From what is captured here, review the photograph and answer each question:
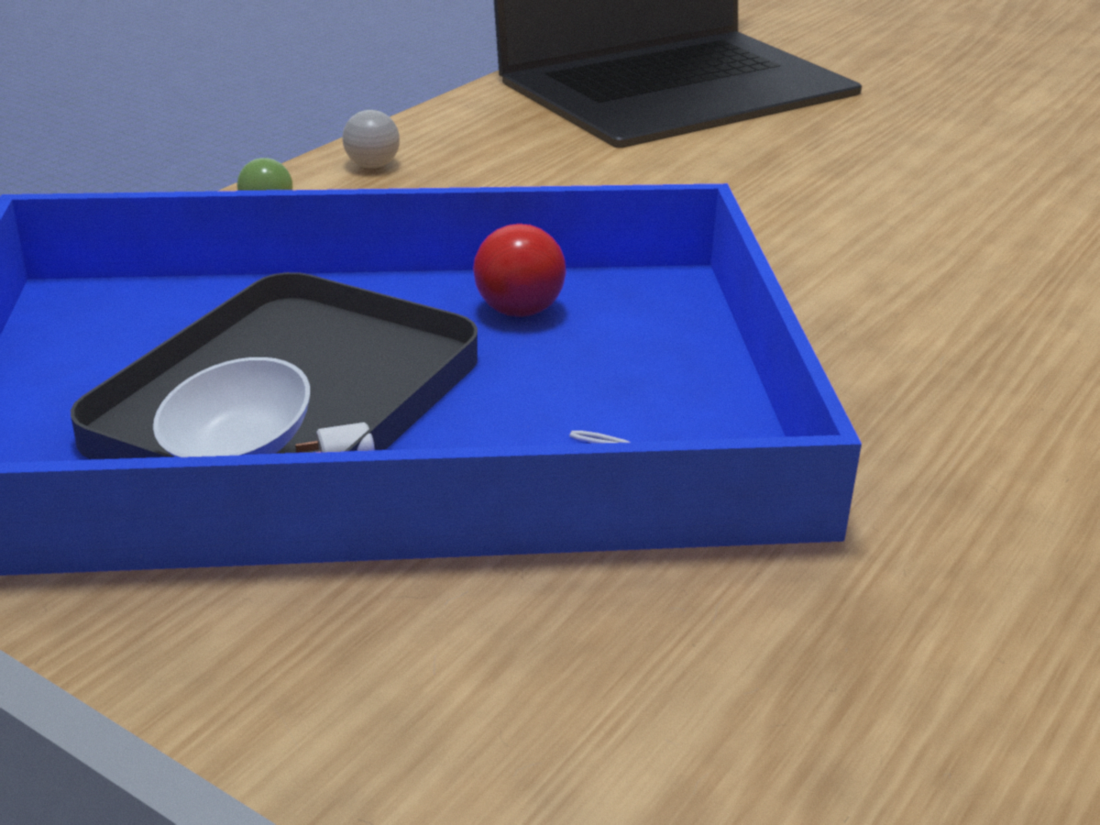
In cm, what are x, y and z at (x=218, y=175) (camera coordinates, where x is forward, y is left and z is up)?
(350.2, 84.4, 60.4)

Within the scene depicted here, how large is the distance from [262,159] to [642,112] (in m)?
0.444

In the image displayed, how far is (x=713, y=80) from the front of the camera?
62.56 inches

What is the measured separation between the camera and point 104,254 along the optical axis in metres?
1.143

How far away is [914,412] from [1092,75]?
873mm

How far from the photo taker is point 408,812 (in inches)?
26.92

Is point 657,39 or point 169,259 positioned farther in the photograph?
point 657,39

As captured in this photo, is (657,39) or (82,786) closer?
(82,786)

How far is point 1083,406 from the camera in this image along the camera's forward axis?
3.364 ft

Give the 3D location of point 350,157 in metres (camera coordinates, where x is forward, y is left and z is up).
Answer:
(1.356, 0.197, 0.252)

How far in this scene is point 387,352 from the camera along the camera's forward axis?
3.461 feet

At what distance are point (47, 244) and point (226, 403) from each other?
1.031 ft

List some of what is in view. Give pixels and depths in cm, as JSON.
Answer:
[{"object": "ball", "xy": [370, 138], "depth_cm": 133.6}, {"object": "bowl", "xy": [234, 409], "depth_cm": 92.6}]

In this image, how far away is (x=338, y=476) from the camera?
81.4 centimetres

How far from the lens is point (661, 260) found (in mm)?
1196

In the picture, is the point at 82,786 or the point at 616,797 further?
the point at 616,797

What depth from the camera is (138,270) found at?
3.785 feet

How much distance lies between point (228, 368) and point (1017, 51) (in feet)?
4.040
